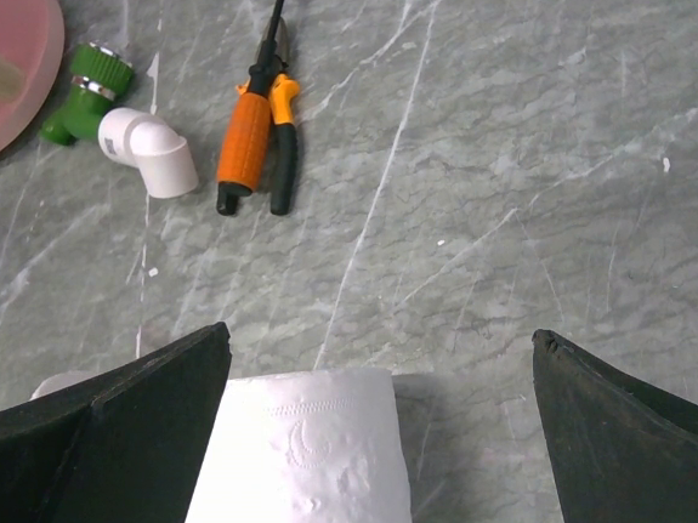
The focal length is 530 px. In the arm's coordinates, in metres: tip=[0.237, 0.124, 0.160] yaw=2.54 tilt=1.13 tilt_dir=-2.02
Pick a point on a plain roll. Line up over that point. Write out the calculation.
Plain roll: pixel (299, 502)
Spot straight below the gripper: (472, 368)
Gap right in the image ≈ -0.049 m
Gap up in the image ≈ -0.054 m
Image right, in the arm's axes = (cos(yaw), sin(yaw)) = (cos(2.54), sin(2.54)) = (-0.824, 0.566)
Image up, in the arm's axes = (-sin(yaw), cos(yaw)) = (-0.566, -0.824)
Move = gap right × image right + gap up × image up = -0.049 × (-0.824, 0.566) + (-0.054) × (-0.566, -0.824) = (0.071, 0.017) m
New position = tip + move = (0.237, 0.124) + (0.071, 0.017) = (0.308, 0.141) m
Length of the move = √(0.071² + 0.017²) = 0.073 m
Lined up before the move (within 0.02 m)? 0.073 ≥ 0.02, so no
